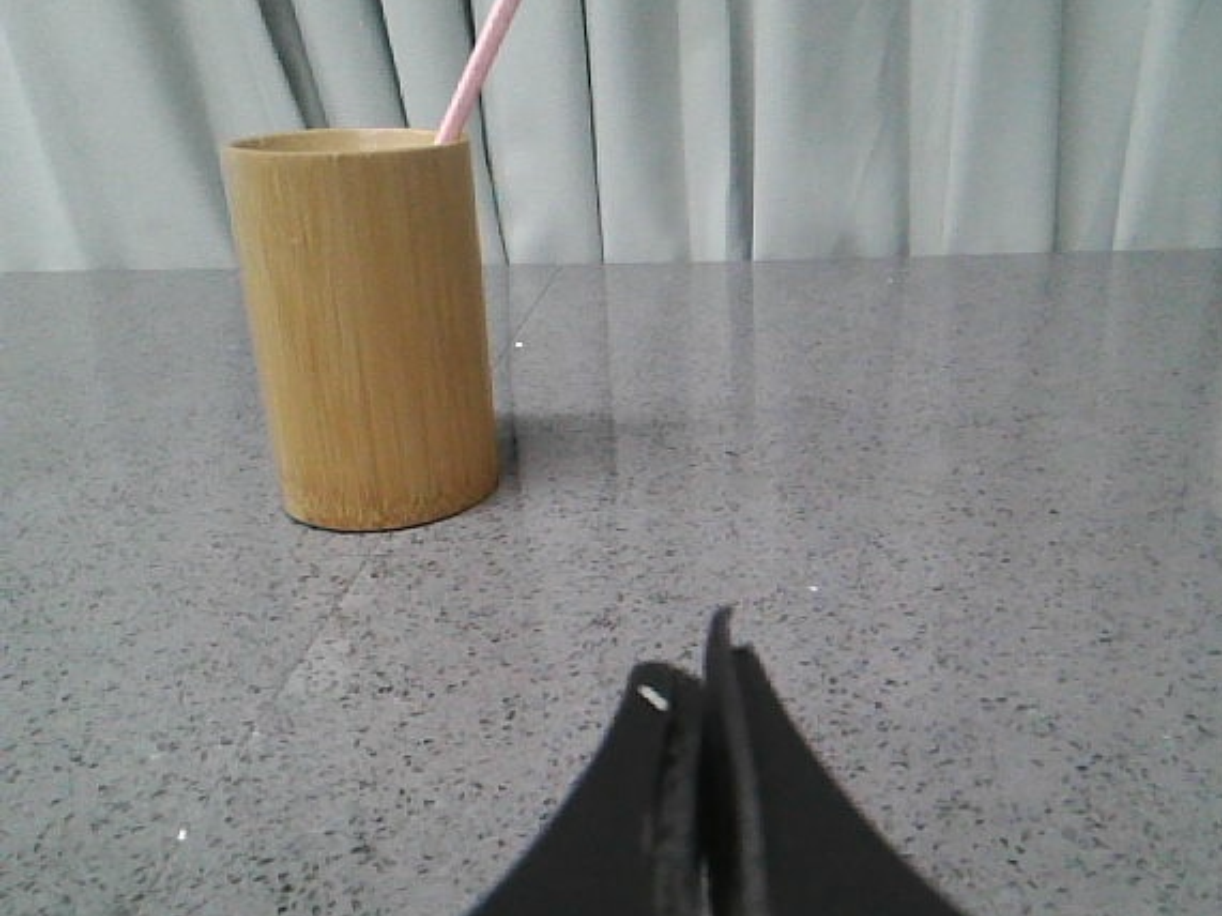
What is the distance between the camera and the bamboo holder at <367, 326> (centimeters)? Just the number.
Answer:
34.5
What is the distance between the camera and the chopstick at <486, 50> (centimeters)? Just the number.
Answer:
36.7
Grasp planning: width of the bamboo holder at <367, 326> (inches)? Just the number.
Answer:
3.1
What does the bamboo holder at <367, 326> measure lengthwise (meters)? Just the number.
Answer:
0.149
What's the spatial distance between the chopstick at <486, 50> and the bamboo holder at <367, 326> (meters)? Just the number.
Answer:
0.107
